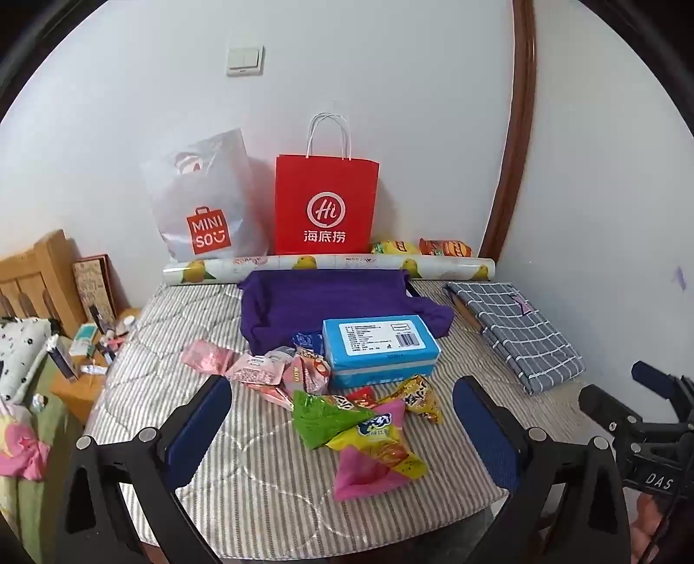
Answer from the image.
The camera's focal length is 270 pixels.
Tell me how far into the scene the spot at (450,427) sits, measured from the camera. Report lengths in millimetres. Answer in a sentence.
The spot at (450,427) lies at roughly 308 mm from the camera.
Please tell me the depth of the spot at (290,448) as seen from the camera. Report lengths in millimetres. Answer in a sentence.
The distance from the camera to the spot at (290,448) is 271 mm.
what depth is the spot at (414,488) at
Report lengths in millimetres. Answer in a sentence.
The spot at (414,488) sits 236 mm from the camera.
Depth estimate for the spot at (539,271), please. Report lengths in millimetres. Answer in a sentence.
The spot at (539,271) appears at a camera distance of 629 mm.
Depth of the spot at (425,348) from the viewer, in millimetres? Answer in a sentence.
The distance between the camera and the spot at (425,348) comes out to 358 mm.
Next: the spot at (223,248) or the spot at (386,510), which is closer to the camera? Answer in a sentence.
Between the spot at (223,248) and the spot at (386,510), the one more in the foreground is the spot at (386,510).
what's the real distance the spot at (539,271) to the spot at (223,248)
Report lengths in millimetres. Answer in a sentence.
A string stretched from the spot at (539,271) to the spot at (223,248) would measure 848 mm.
